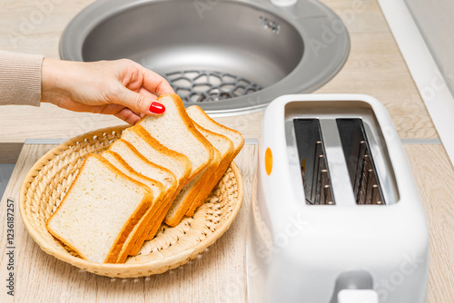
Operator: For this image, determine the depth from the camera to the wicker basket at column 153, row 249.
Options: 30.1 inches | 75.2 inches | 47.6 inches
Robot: 30.1 inches
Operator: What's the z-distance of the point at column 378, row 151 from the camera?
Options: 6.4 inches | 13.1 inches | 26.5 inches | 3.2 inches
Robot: 26.5 inches
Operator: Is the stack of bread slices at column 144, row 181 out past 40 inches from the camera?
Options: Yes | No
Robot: No
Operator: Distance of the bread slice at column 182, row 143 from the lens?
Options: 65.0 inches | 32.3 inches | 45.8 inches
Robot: 32.3 inches
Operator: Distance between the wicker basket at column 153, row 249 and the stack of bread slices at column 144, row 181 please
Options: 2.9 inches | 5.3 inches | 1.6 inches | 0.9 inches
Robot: 2.9 inches
